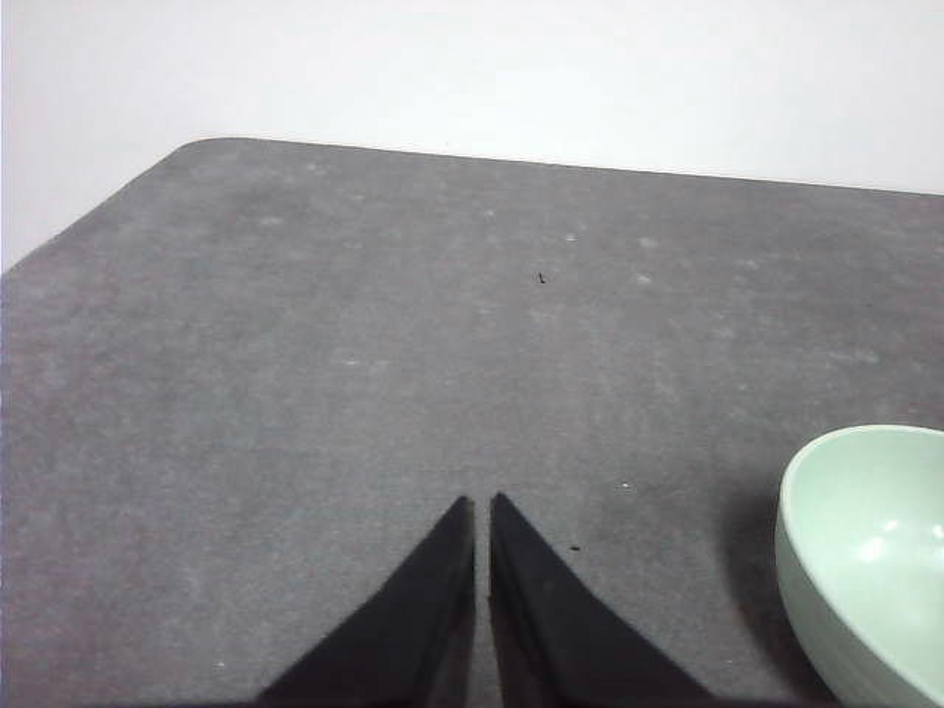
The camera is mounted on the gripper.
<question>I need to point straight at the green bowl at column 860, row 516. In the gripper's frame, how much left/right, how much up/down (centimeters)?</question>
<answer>Move the gripper 15.0cm to the right and 8.5cm down.</answer>
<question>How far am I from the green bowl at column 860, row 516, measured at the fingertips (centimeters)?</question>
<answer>The green bowl at column 860, row 516 is 21.3cm away.</answer>
